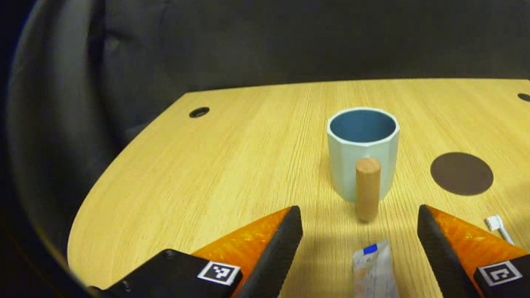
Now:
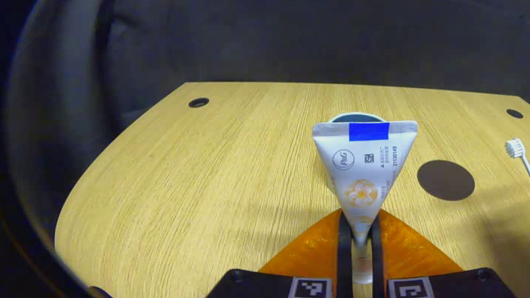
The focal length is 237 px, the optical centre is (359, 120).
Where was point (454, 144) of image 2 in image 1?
[466, 134]
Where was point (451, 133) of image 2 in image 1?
[463, 122]
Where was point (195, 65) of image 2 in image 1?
[193, 75]
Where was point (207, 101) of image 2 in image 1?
[207, 110]
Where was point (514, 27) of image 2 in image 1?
[516, 9]
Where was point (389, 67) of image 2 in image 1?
[391, 60]
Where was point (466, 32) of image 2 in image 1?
[467, 17]
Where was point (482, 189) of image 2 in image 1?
[501, 180]
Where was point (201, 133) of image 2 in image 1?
[203, 142]
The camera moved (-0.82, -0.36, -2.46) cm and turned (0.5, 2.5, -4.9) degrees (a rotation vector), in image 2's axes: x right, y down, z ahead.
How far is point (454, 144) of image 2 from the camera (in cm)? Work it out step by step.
Match in image 1: (466, 134)
Lens distortion: too large to triangulate
Depth by eye ≈ 42.4 cm
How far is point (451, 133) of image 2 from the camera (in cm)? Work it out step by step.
Match in image 1: (463, 122)
Lens distortion: too large to triangulate
Depth by eye ≈ 45.7 cm
